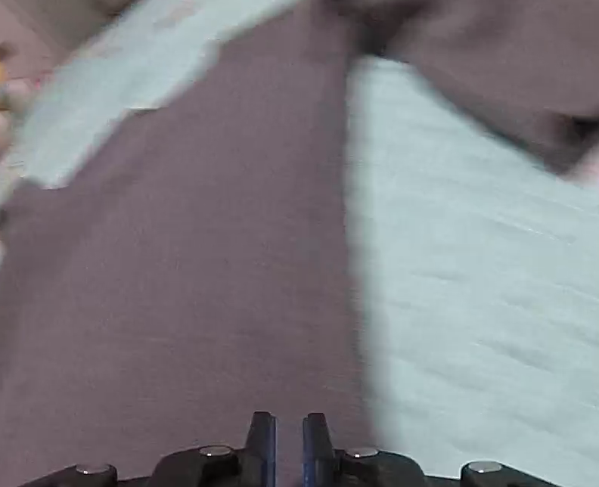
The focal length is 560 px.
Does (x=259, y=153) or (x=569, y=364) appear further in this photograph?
(x=259, y=153)

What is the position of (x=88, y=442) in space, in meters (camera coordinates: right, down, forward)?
(-0.095, 0.088, 0.229)

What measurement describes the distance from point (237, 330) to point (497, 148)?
0.420 feet

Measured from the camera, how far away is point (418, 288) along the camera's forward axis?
19.7 centimetres

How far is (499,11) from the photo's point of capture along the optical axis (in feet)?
0.811

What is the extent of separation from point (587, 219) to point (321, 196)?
0.415 feet

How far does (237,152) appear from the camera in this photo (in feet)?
1.146

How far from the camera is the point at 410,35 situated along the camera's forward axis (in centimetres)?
29.5

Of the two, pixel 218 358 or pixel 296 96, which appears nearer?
pixel 218 358

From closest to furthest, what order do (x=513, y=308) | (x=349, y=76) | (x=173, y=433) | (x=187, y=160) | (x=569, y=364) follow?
(x=569, y=364), (x=513, y=308), (x=173, y=433), (x=349, y=76), (x=187, y=160)

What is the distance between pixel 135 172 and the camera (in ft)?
1.484

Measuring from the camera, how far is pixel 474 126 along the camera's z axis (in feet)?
0.765

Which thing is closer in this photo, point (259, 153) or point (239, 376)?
point (239, 376)

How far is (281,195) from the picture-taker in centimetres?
28.2

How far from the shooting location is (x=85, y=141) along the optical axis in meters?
0.733

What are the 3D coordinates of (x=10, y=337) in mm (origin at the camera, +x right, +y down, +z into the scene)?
(-231, 71, 404)

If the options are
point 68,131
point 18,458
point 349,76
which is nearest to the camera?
point 18,458

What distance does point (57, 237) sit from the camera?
1.550ft

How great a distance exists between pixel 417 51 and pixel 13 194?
441 millimetres

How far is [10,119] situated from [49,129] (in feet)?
1.738

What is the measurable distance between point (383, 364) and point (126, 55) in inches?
37.54

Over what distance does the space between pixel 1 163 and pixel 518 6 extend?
128.0 cm

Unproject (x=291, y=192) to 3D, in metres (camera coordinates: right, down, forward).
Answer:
(-0.004, -0.025, 0.278)
